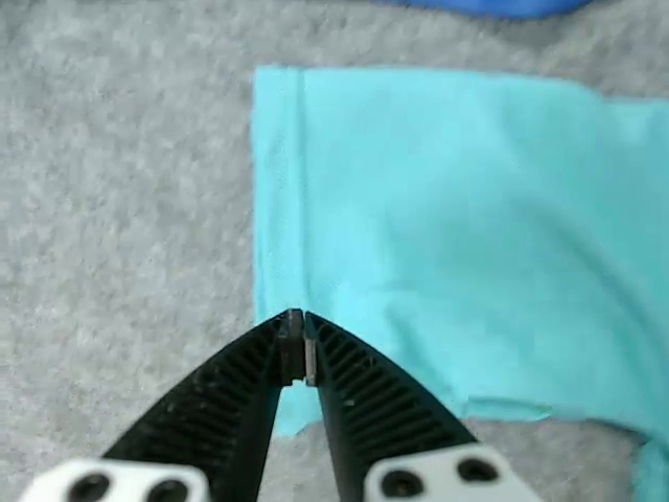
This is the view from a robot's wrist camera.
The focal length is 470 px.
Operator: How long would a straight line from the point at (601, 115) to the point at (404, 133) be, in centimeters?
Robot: I'd say 8.0 centimeters.
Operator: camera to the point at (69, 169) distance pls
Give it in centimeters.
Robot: Depth: 20.8 centimeters.
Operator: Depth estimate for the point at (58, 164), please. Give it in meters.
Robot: About 0.208 meters from the camera.
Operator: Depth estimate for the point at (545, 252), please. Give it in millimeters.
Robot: Roughly 203 millimeters.
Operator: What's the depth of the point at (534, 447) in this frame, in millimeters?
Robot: 214 millimeters, roughly.
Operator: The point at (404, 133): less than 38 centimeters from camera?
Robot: yep
